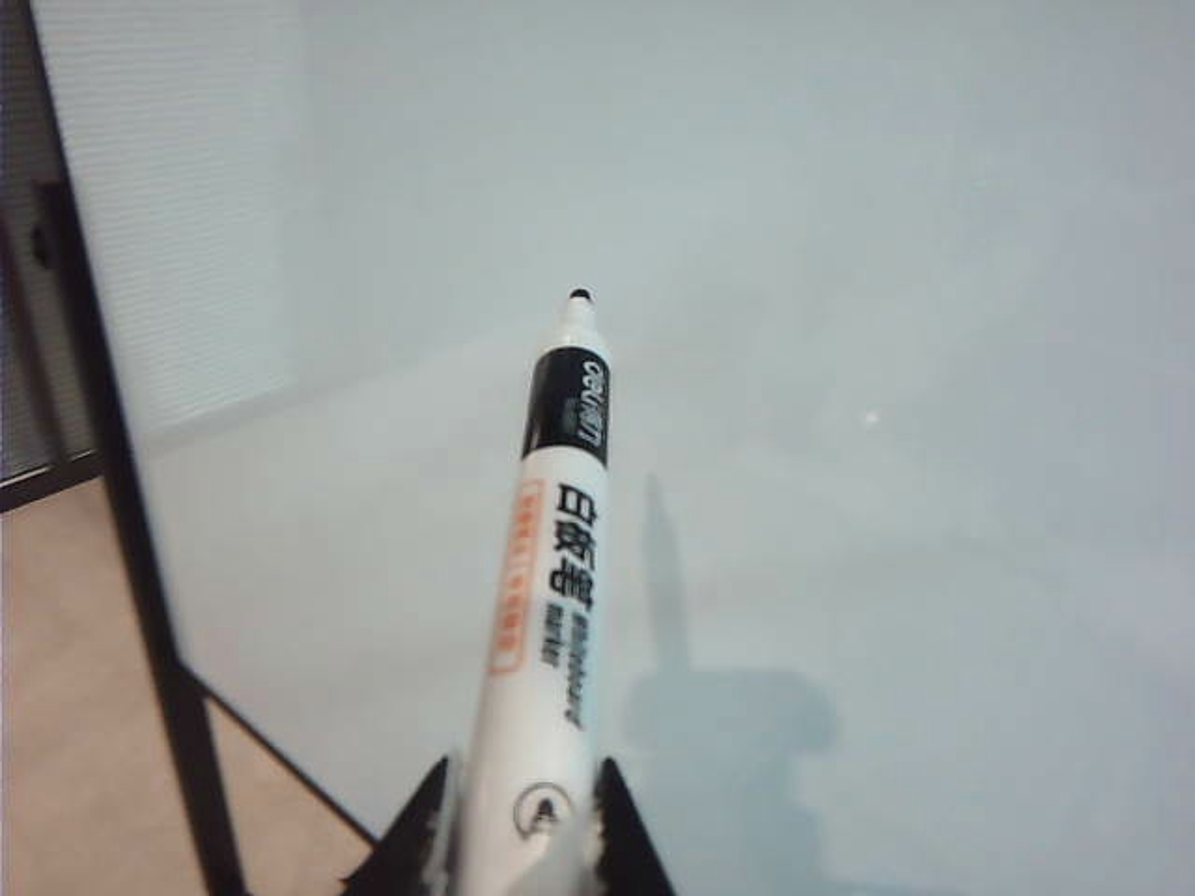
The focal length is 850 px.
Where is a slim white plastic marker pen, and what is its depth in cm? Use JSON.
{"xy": [529, 766], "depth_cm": 9.3}
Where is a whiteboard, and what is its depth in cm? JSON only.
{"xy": [878, 241], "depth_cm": 25.4}
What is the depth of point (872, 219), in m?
0.252
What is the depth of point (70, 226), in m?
0.597
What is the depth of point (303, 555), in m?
0.571
